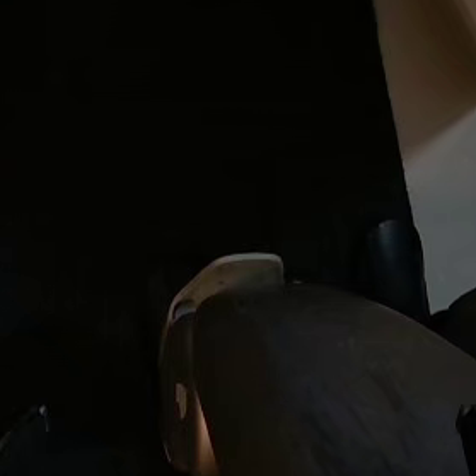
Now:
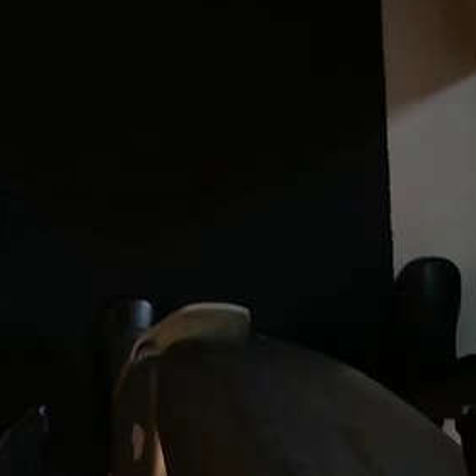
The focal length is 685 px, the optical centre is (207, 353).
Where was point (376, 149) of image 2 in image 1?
[396, 195]
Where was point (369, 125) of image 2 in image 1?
[386, 173]
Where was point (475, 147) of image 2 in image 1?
out of view
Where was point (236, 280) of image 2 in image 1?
hidden
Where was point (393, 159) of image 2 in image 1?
[414, 201]
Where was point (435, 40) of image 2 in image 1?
[439, 76]
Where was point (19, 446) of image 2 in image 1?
on the gripper
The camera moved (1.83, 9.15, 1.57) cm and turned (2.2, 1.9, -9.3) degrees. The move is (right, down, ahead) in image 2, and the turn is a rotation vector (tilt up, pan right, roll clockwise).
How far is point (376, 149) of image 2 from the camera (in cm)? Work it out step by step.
Match in image 1: (396, 195)
Lens distortion: small
Corrected for the turn = (396, 195) rotated by (-2.2, -1.9, 9.3) degrees = (391, 254)
Shift in y = 254 - 149 = 105 px
Pixels from centre = 254 - 353 = -99 px
Depth = (focal length × move down - pixels from centre × move ahead) / shift = (685 × 9.15 - (-99) × 1.57) / 105 = (6267.75 - (-155.43)) / 105 = 6423.18 / 105 = 61.2 cm
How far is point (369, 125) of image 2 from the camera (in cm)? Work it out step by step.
Match in image 1: (386, 173)
Lens distortion: small
Corrected for the turn = (386, 173) rotated by (-2.2, -1.9, 9.3) degrees = (385, 231)
Shift in y = 231 - 125 = 106 px
Pixels from centre = 231 - 353 = -122 px
Depth = (focal length × move down - pixels from centre × move ahead) / shift = (685 × 9.15 - (-122) × 1.57) / 106 = (6267.75 - (-191.54)) / 106 = 6459.29 / 106 = 60.9 cm
